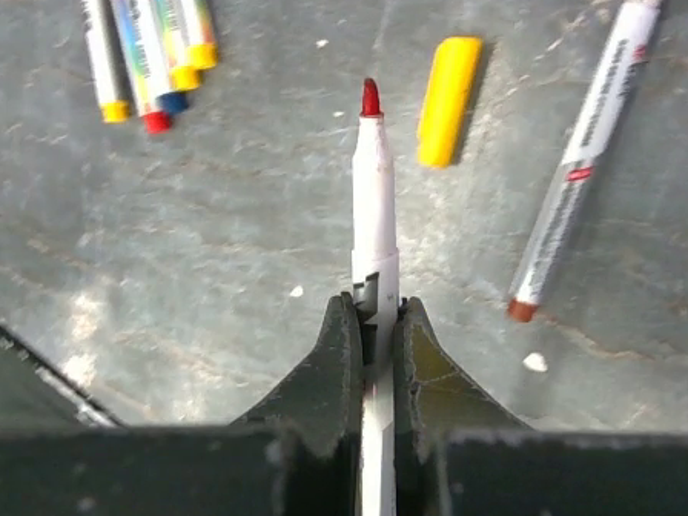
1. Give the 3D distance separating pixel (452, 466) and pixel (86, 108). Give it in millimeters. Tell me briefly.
Pixel (86, 108) lies at a distance from pixel (452, 466) of about 293 mm.
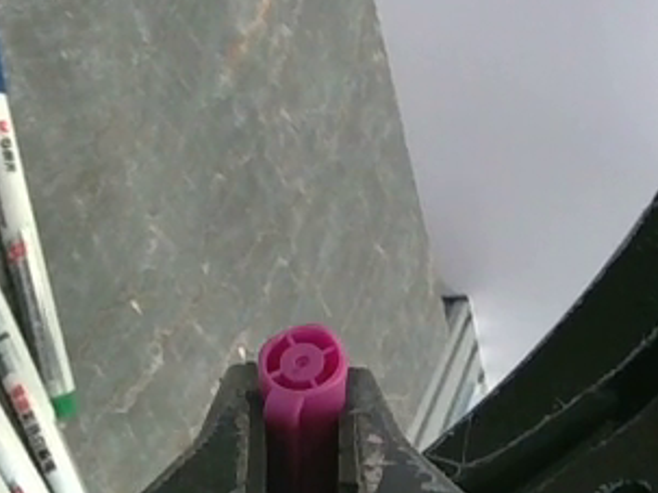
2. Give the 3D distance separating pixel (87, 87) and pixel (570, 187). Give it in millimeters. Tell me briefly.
Pixel (570, 187) lies at a distance from pixel (87, 87) of about 450 mm.
